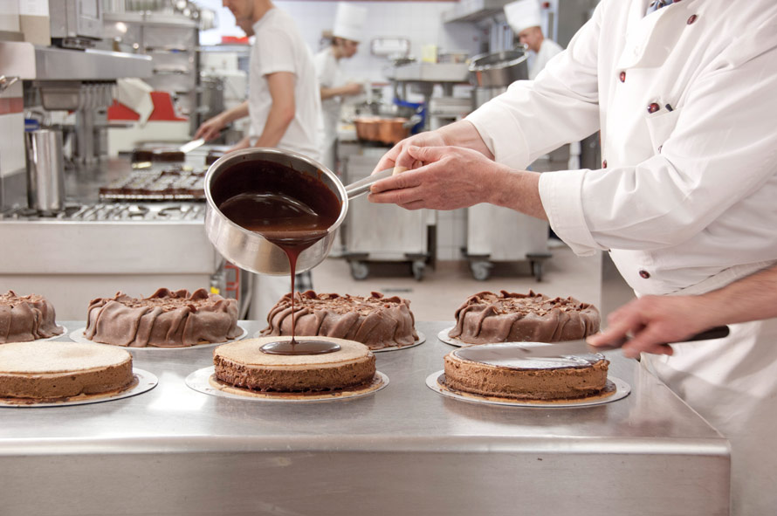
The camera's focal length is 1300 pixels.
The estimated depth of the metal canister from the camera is 3.27 meters.
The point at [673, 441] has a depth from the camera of 1.78 meters.
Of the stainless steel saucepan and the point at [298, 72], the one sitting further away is the point at [298, 72].
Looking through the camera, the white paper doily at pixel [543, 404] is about 1.92 meters away.
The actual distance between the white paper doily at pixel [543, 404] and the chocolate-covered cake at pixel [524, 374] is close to 0.06 meters.
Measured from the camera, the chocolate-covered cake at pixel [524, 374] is 1.94 meters away.
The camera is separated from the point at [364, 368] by 2.00 meters.
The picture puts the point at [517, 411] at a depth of 1.89 meters.
